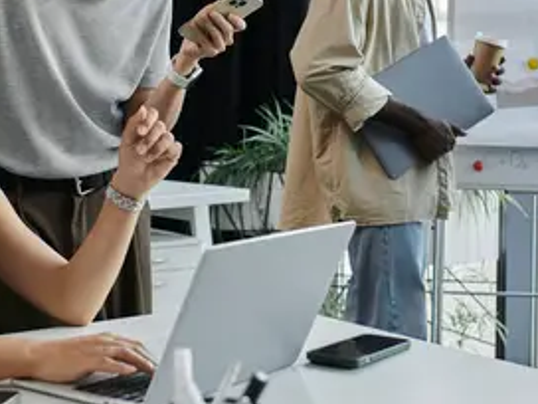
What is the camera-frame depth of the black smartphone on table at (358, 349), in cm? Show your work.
Edges: (313, 365), (404, 338)
Real span across the view ~ 11.6 cm
Apparent span = sqrt((404 - 313)**2 + (365 - 338)**2) = 95 px
Focal length ~ 1220 px
Distance = focal length * real span / apparent span = 1220 * 11.6 / 95 = 149.0 cm
